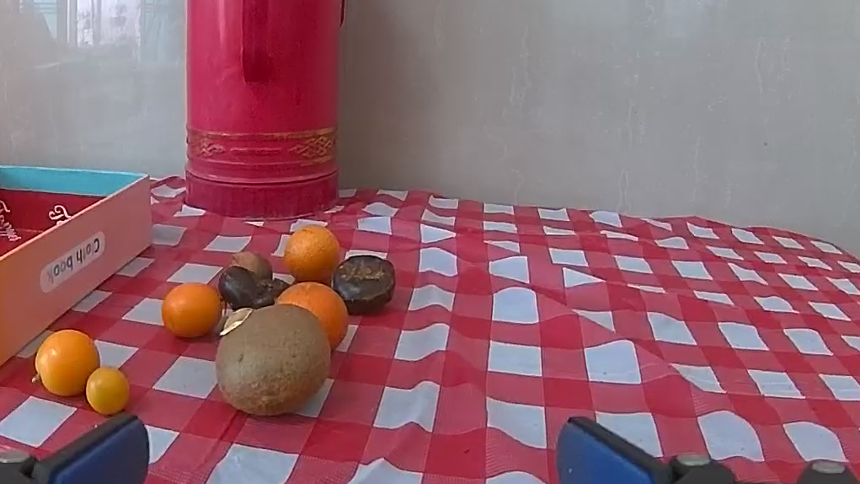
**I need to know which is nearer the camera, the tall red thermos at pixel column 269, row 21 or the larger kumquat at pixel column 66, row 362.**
larger kumquat

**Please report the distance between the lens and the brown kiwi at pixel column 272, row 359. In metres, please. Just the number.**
0.271

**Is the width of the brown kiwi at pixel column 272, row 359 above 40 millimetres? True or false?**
True.

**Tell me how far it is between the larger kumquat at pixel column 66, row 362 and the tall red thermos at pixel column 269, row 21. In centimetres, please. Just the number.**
32.3

